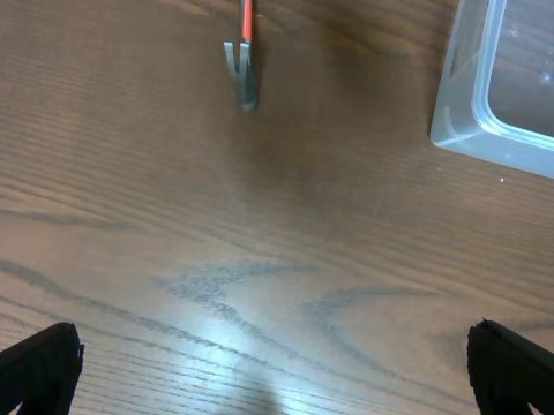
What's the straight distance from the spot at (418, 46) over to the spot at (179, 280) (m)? 0.27 meters
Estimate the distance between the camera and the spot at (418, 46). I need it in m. 0.31 meters
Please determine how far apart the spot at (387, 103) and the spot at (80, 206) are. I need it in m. 0.26 meters
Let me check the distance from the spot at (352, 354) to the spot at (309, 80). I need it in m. 0.22 meters
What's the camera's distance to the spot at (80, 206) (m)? 0.30 meters
